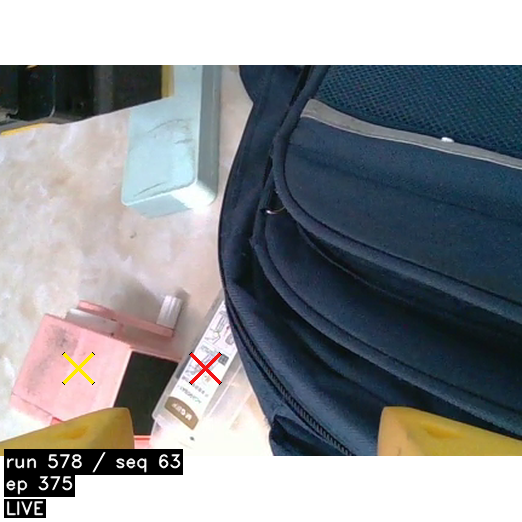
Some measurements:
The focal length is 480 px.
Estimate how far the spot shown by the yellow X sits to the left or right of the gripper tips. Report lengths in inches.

left: 3.8

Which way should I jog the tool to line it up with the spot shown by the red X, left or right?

left

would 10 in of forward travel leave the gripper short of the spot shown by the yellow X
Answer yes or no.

no

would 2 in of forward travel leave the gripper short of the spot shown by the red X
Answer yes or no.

yes

